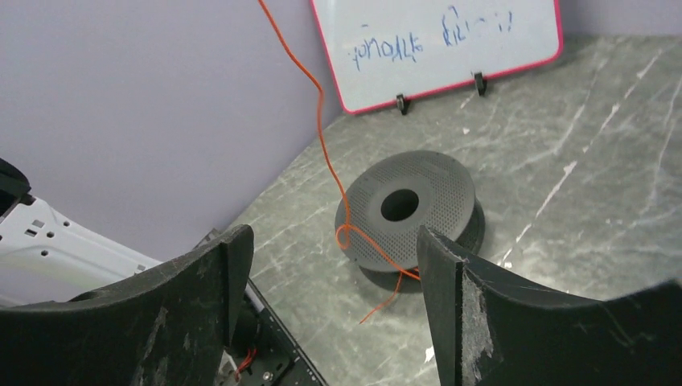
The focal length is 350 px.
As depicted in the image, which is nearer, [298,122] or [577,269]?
[577,269]

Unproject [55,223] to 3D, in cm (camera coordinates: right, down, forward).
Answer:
(-29.2, 3.3, 34.5)

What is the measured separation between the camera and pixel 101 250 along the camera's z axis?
0.369 metres

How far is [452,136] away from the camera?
1.990 feet

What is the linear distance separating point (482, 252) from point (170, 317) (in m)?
0.430

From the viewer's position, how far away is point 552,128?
1.700 feet

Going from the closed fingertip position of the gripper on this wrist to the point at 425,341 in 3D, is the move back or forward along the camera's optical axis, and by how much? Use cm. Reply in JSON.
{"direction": "forward", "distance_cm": 26.5}

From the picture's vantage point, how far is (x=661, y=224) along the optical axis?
37.5 cm

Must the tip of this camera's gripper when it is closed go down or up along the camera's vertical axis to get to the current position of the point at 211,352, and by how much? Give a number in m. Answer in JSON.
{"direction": "down", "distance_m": 0.031}

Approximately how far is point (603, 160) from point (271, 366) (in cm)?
52.3

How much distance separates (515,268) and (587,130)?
0.236 m

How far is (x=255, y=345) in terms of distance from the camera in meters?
0.509

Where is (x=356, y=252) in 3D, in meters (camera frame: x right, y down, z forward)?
(0.012, 0.080, 0.461)

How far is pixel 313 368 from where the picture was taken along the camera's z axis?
462 millimetres

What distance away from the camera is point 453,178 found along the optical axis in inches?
18.10

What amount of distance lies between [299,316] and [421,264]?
428 mm

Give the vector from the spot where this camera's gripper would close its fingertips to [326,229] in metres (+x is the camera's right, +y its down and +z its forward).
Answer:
(-0.031, 0.048, 0.460)

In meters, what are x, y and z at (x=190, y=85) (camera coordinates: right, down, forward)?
(-0.289, -0.194, 0.638)

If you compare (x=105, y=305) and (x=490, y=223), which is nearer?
(x=105, y=305)

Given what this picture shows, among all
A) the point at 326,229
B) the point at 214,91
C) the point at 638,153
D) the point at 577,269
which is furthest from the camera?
the point at 214,91

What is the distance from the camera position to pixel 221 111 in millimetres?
687

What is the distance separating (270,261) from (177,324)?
0.556 m

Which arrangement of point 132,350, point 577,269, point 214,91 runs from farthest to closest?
point 214,91, point 577,269, point 132,350

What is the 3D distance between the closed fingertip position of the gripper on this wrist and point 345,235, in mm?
343

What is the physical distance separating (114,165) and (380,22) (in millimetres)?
551

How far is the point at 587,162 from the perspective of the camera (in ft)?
1.507

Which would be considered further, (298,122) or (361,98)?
(298,122)
